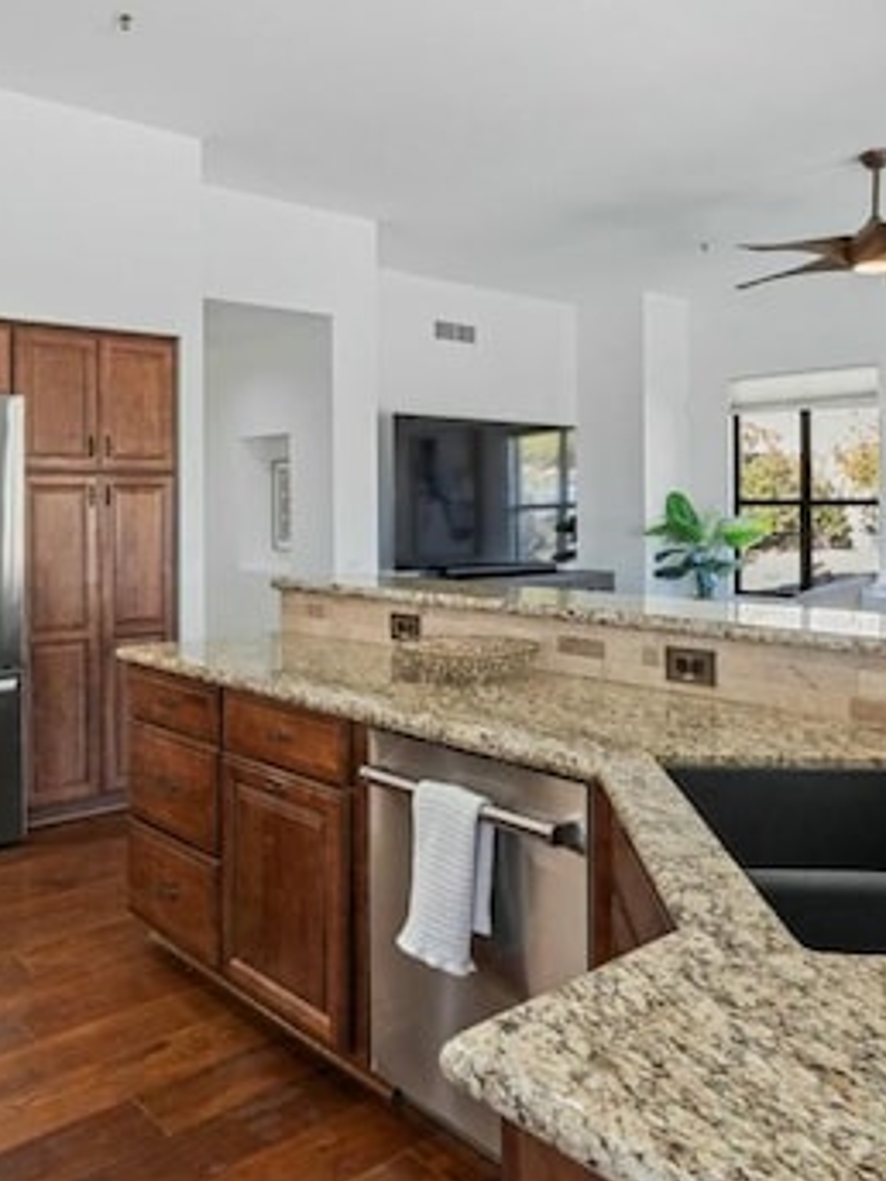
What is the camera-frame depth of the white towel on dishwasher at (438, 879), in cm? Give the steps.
Edge pixels: (459, 786), (438, 971)
Actual span across the line of sight: about 35.4 cm
Apparent span = sqrt((459 - 438)^2 + (971 - 786)^2) = 186 px
Focal length: about 1010 px
Distance = focal length * actual span / apparent span = 1010 * 35.4 / 186 = 192.2 cm
